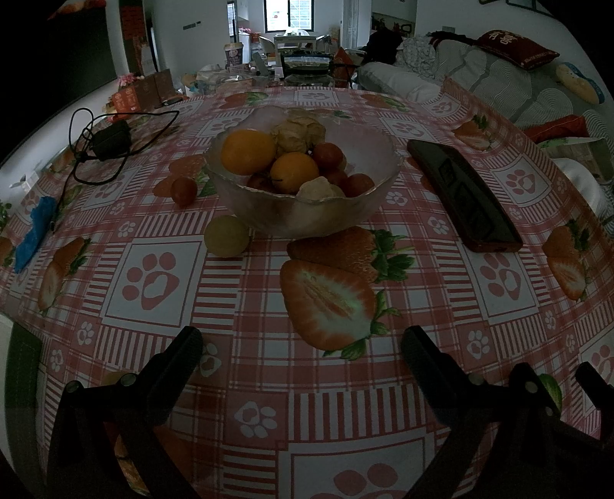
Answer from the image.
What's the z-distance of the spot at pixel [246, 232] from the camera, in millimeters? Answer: 129 mm
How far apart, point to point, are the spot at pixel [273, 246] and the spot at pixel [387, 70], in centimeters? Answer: 203.2 cm
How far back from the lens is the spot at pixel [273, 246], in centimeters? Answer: 14.4 cm
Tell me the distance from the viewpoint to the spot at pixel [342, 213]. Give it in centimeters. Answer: 11.1 cm
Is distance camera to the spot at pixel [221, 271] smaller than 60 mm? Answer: No
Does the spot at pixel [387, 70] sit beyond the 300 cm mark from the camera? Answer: No
